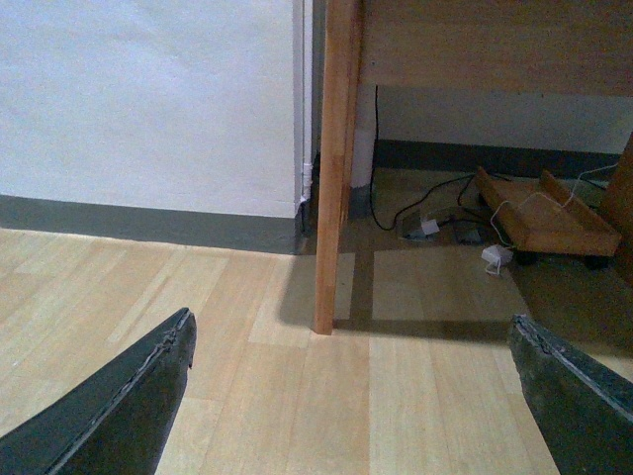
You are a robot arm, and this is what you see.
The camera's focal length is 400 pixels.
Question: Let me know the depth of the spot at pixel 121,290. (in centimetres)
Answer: about 91.9 cm

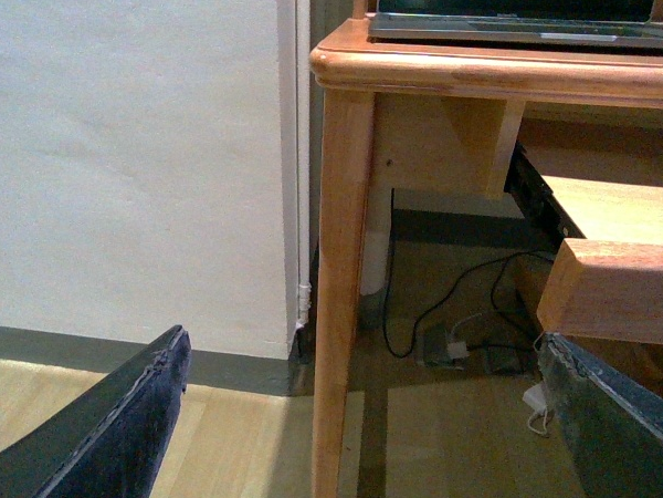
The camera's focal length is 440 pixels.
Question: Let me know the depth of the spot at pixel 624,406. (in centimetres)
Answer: about 7.6 cm

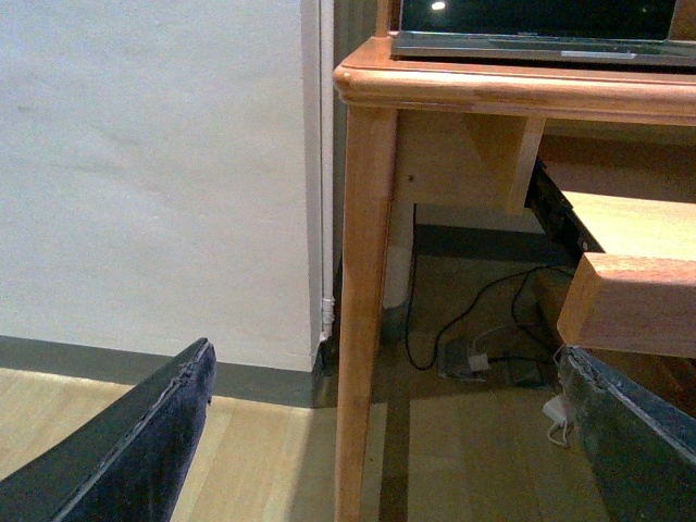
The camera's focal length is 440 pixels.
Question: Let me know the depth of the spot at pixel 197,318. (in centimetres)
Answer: about 86.1 cm

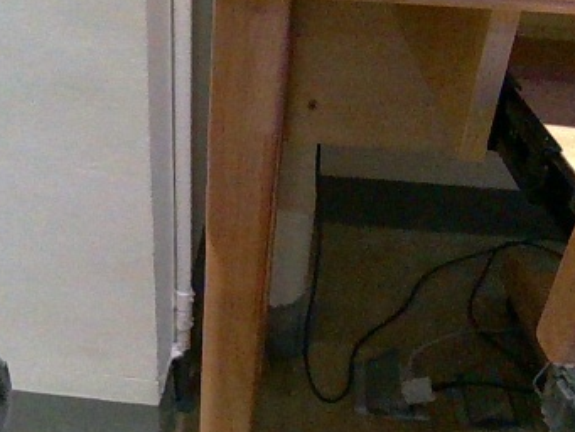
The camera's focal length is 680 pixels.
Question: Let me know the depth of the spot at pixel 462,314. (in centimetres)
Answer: about 133.9 cm

